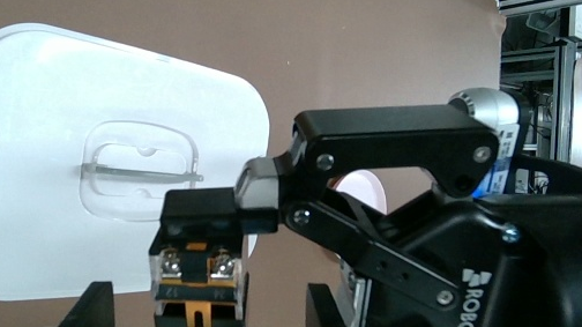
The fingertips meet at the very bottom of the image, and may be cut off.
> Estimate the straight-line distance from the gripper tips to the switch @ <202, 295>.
2.3 cm away.
